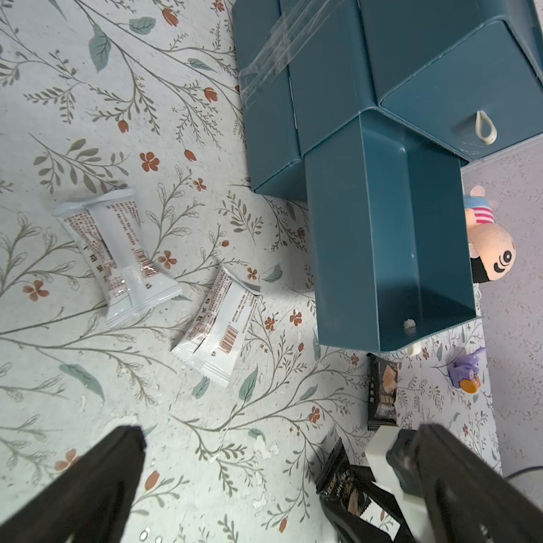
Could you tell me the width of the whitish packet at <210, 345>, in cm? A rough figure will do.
Close to 4 cm.
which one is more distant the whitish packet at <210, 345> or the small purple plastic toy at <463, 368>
It would be the small purple plastic toy.
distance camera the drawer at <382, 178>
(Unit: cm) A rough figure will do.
33 cm from the camera.
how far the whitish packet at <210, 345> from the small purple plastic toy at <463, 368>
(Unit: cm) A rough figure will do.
Approximately 46 cm.
